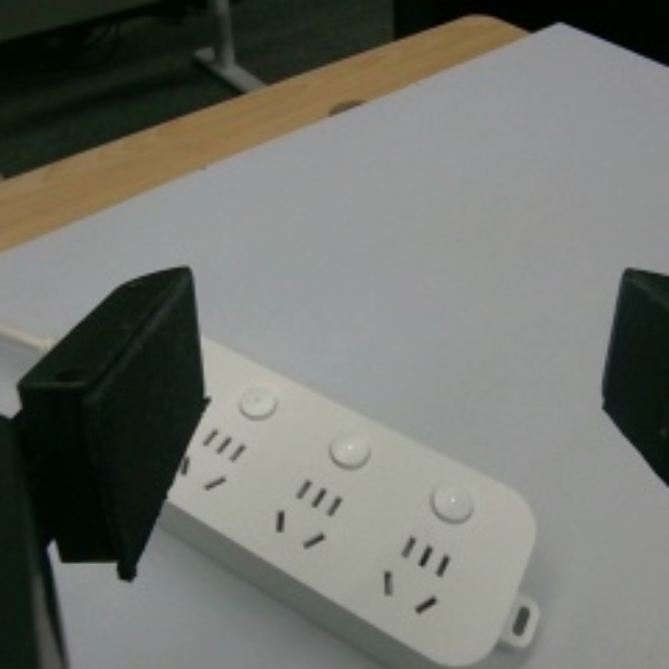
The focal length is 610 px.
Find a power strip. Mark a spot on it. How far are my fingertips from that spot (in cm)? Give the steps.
Where the fingertips would meet: at (416, 345), depth ≈ 11.2 cm
Power strip: at (335, 511), depth ≈ 21.3 cm
Forward = object depth - fingertip depth = 21.3 - 11.2 = 10.1 cm
Right of the fingertips ≈ -1.9 cm
Down from the fingertips ≈ 6.0 cm
Distance = √(forward² + right² + down²) = √(10.1² + (-1.9)² + 6.0²) = 11.9 cm
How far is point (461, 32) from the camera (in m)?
0.596
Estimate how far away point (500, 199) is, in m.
0.389
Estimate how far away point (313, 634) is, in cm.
21.5
